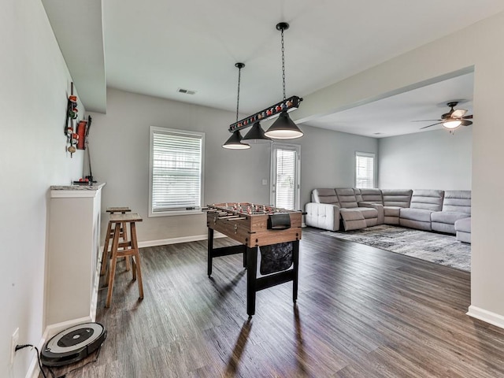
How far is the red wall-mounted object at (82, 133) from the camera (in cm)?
311.3
